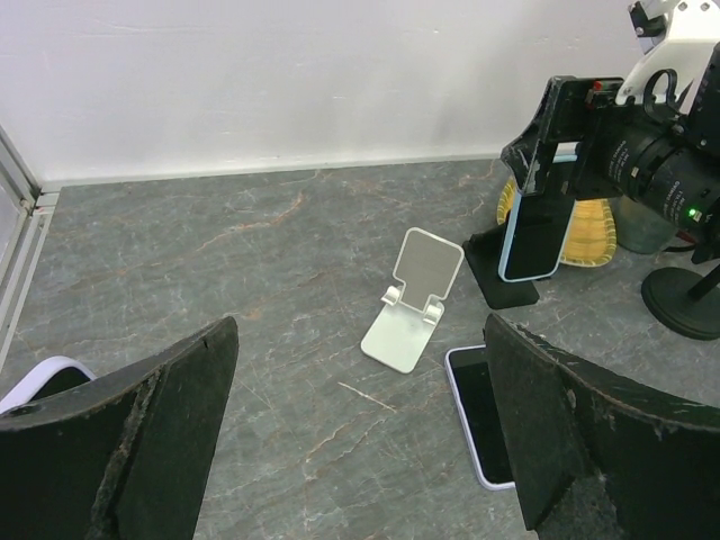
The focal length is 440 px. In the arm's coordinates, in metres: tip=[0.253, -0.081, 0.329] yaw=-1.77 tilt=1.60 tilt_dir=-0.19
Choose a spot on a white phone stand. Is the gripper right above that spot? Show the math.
White phone stand: pixel (396, 340)
Spot straight below the gripper: (336, 528)
Error right in the picture: about 0.060 m
Error up in the picture: about 0.191 m
Picture right, in the arm's axes = (cos(yaw), sin(yaw)) = (cos(-1.77), sin(-1.77)) = (-0.198, -0.980)
Picture up, in the arm's axes = (-sin(yaw), cos(yaw)) = (0.980, -0.198)
Move = error right * picture right + error up * picture up = 0.060 * (-0.198, -0.980) + 0.191 * (0.980, -0.198) = (0.175, -0.097) m
Goal = tip + move = (0.253, -0.081) + (0.175, -0.097) = (0.428, -0.178) m
Distance to move = sqrt(0.175^2 + (-0.097)^2) = 0.200 m
Lined up (within 0.02 m)? 0.200 >= 0.02, so no
